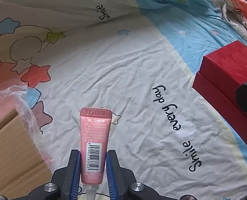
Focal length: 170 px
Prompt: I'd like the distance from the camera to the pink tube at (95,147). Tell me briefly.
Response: The range from the camera to the pink tube at (95,147) is 11.7 cm.

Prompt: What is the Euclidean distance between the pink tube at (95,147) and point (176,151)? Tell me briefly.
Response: The actual distance between the pink tube at (95,147) and point (176,151) is close to 26.3 cm.

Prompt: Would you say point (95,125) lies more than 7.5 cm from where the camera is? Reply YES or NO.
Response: YES

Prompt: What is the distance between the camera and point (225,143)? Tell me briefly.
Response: The depth of point (225,143) is 34.9 cm.

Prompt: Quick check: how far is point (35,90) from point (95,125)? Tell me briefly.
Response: A straight line from point (35,90) to point (95,125) would be 32.4 cm long.

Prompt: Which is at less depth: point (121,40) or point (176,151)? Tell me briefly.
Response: Of point (121,40) and point (176,151), nearest the camera position is point (176,151).

